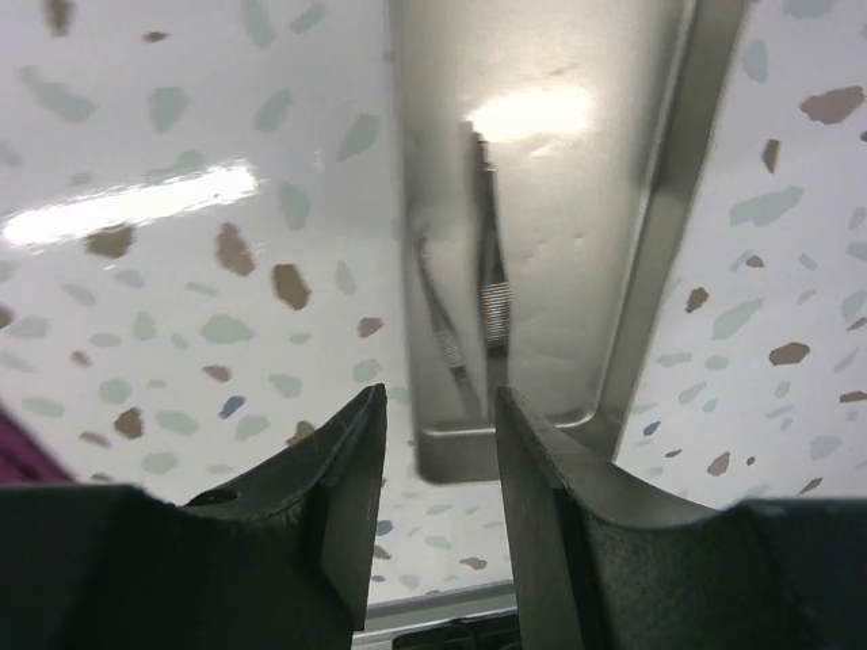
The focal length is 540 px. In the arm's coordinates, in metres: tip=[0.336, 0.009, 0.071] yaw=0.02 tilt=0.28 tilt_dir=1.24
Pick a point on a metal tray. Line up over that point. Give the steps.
Metal tray: pixel (588, 95)
Spot straight below the gripper: (424, 283)
Offset right in the picture ≈ 0.052 m
Offset up in the picture ≈ 0.066 m
Picture right, in the arm's axes = (cos(yaw), sin(yaw)) = (cos(0.02), sin(0.02)) = (1.000, 0.020)
Picture up, in the arm's axes = (-sin(yaw), cos(yaw)) = (-0.020, 1.000)
Move = offset right * picture right + offset up * picture up = 0.052 * (1.000, 0.020) + 0.066 * (-0.020, 1.000) = (0.051, 0.067) m
Goal = tip + move = (0.336, 0.009) + (0.051, 0.067) = (0.387, 0.076) m
Distance to move = sqrt(0.051^2 + 0.067^2) = 0.084 m
Lined up to begin with (within 0.02 m)? 0.084 >= 0.02, so no
